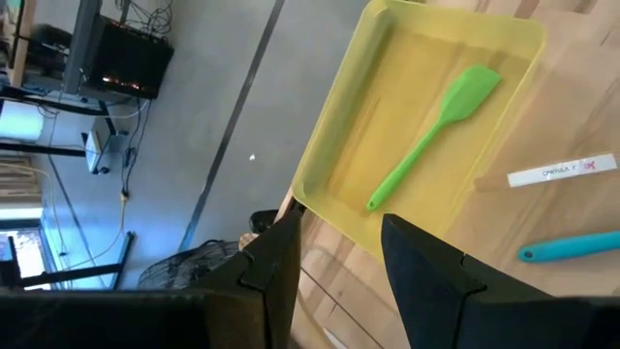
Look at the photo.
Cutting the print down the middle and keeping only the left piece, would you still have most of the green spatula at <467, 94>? No
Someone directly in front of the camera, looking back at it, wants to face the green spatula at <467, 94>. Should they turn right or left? Left
